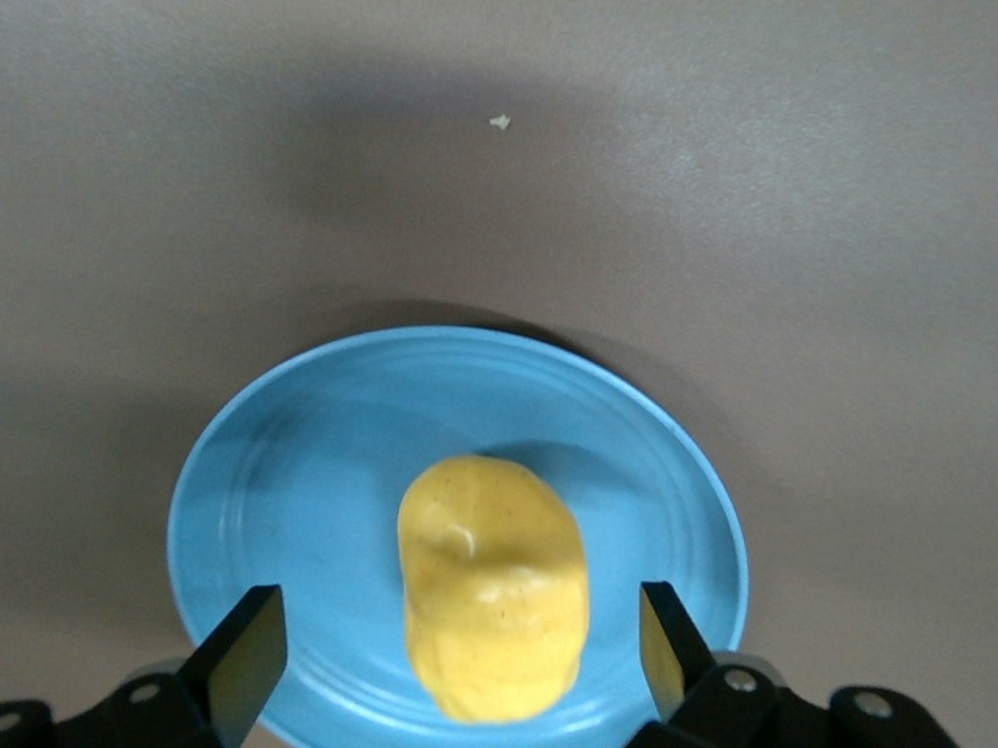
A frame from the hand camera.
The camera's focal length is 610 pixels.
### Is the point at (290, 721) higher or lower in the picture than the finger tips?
lower

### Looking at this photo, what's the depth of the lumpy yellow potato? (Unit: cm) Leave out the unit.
17.4

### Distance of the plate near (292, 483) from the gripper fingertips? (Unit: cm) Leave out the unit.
8.7

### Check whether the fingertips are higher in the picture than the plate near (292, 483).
no

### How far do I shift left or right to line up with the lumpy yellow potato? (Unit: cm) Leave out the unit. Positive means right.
0.7

